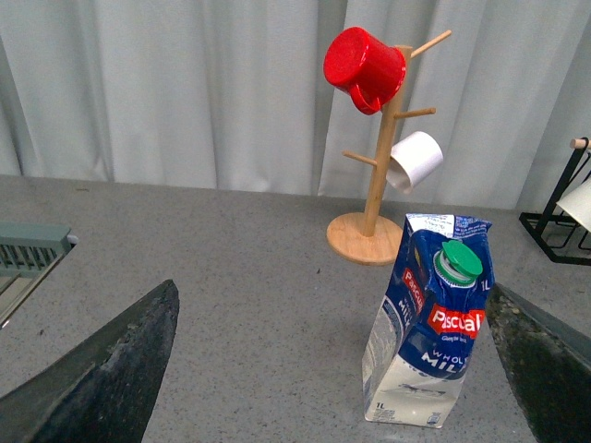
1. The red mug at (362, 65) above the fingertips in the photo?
Yes.
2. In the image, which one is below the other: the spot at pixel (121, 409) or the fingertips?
In the image, the spot at pixel (121, 409) is below the fingertips.
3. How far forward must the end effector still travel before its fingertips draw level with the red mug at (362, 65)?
Estimated 34.6 cm.
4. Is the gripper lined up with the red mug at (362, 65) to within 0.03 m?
No.
